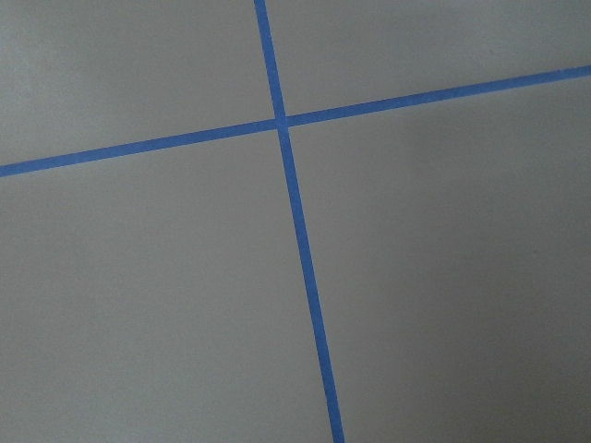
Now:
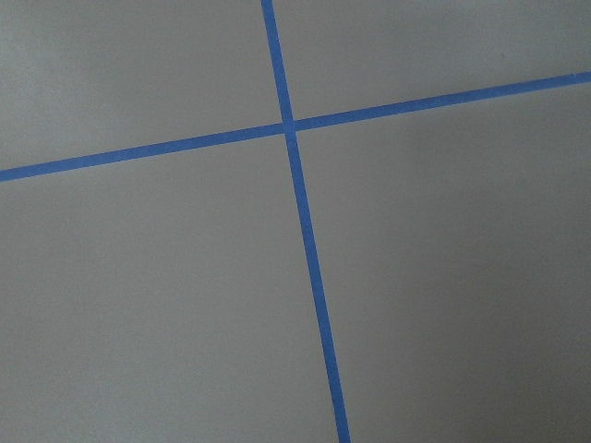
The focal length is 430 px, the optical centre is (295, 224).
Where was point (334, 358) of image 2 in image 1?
[327, 350]
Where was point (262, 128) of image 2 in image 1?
[255, 124]
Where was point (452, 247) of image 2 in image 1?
[442, 240]
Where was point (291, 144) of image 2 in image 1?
[283, 140]
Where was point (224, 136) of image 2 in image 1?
[218, 131]
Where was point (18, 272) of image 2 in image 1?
[15, 266]
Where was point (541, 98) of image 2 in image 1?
[529, 94]
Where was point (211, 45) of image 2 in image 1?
[205, 43]
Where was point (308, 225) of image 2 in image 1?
[301, 219]
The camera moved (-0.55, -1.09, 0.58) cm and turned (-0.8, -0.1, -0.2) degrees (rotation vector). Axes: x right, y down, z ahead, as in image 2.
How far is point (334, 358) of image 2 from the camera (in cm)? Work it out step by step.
Match in image 1: (327, 350)
Lens distortion: small
Without the rotation = (327, 350) rotated by (0.8, 0.1, 0.2) degrees = (327, 344)
Disparity in y = 344 - 358 = -14 px
Pixels from centre = 344 - 224 = 120 px
Depth = (focal length × move down - pixels from centre × move ahead) / disparity = (430 × (-1.09) - 120 × 0.58) / (-14) = (-468.7 - 69.6) / (-14) = -538.3 / (-14) = 38.4 cm
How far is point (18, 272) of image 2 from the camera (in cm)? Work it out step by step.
Match in image 1: (15, 266)
Lens distortion: small
Without the rotation = (15, 266) rotated by (0.8, 0.1, 0.2) degrees = (16, 259)
Disparity in y = 259 - 272 = -13 px
Pixels from centre = 259 - 224 = 35 px
Depth = (focal length × move down - pixels from centre × move ahead) / disparity = (430 × (-1.09) - 35 × 0.58) / (-13) = (-468.7 - 20.3) / (-13) = -489 / (-13) = 37.6 cm
